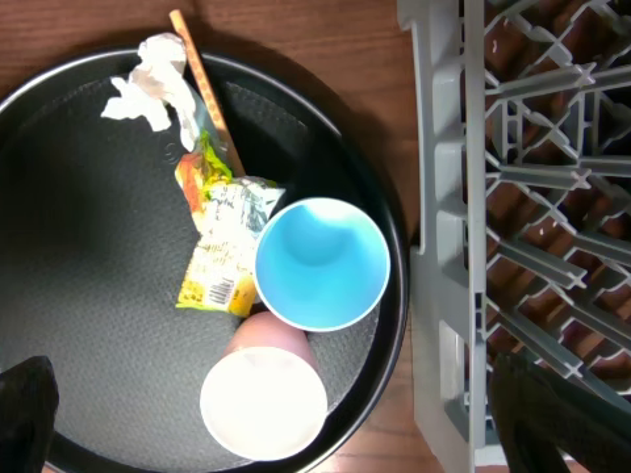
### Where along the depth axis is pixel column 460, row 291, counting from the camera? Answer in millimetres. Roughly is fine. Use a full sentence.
Seen from the camera, pixel column 460, row 291 lies at a depth of 246 mm.

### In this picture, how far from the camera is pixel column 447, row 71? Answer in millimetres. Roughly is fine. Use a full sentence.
From where the picture was taken, pixel column 447, row 71 is about 244 mm away.

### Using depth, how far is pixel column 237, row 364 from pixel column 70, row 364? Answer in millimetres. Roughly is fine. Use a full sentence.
Measured in 3D, the distance from pixel column 237, row 364 to pixel column 70, row 364 is 179 mm.

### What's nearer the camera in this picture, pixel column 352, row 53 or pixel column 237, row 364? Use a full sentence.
In this photo, of pixel column 352, row 53 and pixel column 237, row 364, the one closer to the camera is pixel column 237, row 364.

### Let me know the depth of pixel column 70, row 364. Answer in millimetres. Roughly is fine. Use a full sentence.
From the viewpoint of this photo, pixel column 70, row 364 is 333 mm away.

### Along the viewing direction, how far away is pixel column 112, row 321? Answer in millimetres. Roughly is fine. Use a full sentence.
Looking through the camera, pixel column 112, row 321 is about 328 mm away.

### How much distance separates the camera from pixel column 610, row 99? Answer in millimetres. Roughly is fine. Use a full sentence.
Relative to the camera, pixel column 610, row 99 sits at a depth of 300 mm.

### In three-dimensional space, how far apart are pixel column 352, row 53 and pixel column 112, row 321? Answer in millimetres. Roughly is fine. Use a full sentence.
Going straight from pixel column 352, row 53 to pixel column 112, row 321 covers 274 mm.

